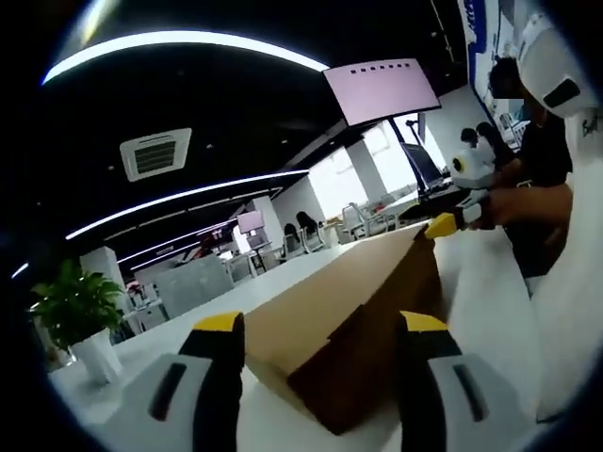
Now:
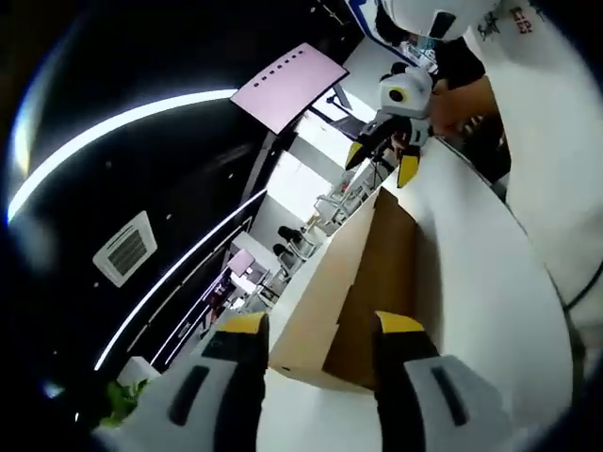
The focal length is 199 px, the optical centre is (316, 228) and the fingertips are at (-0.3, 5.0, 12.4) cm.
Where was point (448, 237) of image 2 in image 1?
[465, 307]
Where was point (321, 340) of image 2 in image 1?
[301, 344]
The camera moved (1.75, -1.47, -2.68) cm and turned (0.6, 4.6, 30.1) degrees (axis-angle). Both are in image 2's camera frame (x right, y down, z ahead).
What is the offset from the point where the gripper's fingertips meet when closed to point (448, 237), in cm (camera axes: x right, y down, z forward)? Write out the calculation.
In image 1: (465, 307)
Lens distortion: too large to triangulate
Estimated depth ≈ 22.5 cm
Right of the camera ≈ 17.9 cm
Down from the camera ≈ 1.3 cm
From the fingertips = (right, down, depth) − fingertips = (17.9, 1.3, 22.5) − (-0.3, 5.0, 12.4) = (18.2, -3.7, 10.1) cm
Between the fingers? no
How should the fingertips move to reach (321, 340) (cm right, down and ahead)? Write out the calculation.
In image 1: (301, 344)
Lens distortion: too large to triangulate
Estimated depth ≈ 14.1 cm
Right of the camera ≈ 0.4 cm
Down from the camera ≈ 9.0 cm
From the fingertips = (right, down, depth) − fingertips = (0.4, 9.0, 14.1) − (-0.3, 5.0, 12.4) = (0.7, 4.0, 1.7) cm
Between the fingers? no
